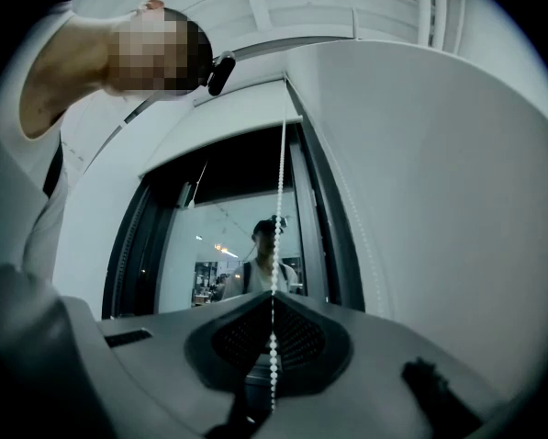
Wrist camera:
How much extra distance from the camera does the spot at (169, 245) have compared with the spot at (206, 137)? 5.4 in
Tell me how far it is between the spot at (181, 127) and the spot at (206, 137). 16.1 in
Am I right that the spot at (352, 297) is closer to the camera than the spot at (181, 127), or not? (yes/no) yes
The spot at (150, 236) is how far from the camera? 20.1 in
